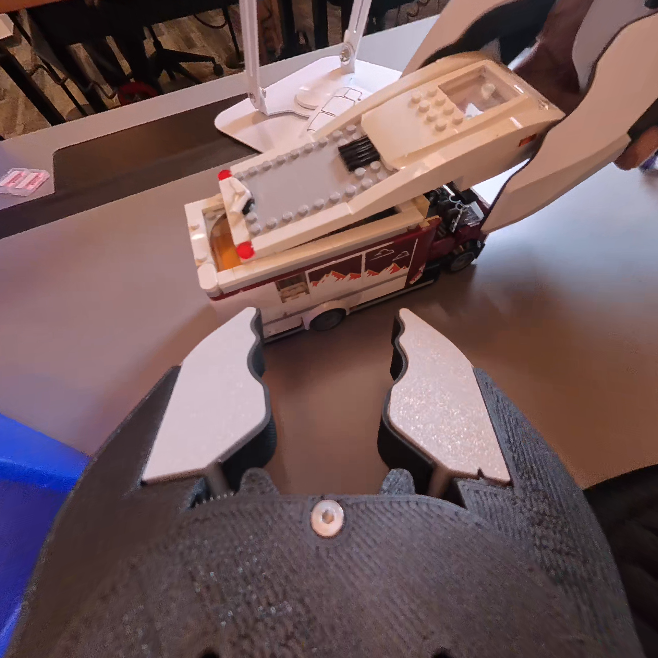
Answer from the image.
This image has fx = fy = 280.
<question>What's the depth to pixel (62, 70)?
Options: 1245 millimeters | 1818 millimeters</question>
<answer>1245 millimeters</answer>
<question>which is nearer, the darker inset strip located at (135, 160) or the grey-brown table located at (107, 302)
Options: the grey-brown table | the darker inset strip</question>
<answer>the grey-brown table</answer>
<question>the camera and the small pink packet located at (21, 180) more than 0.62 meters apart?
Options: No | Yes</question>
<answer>No</answer>
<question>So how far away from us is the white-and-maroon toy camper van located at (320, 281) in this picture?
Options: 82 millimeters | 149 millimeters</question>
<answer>149 millimeters</answer>
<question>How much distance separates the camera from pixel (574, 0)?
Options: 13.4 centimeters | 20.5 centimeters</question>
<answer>13.4 centimeters</answer>
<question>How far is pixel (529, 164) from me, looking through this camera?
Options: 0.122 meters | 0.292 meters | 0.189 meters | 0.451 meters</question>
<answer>0.122 meters</answer>
